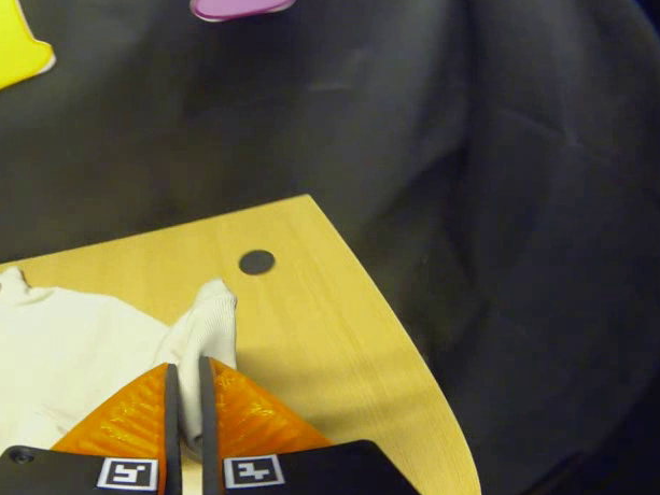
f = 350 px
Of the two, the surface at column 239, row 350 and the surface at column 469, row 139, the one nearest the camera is the surface at column 239, row 350.
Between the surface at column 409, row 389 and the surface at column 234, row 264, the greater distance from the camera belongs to the surface at column 234, row 264.
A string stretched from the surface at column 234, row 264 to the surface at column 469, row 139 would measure 52.1 centimeters.
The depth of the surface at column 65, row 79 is 32.0 centimeters.
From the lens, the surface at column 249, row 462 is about 6.7 centimeters away.
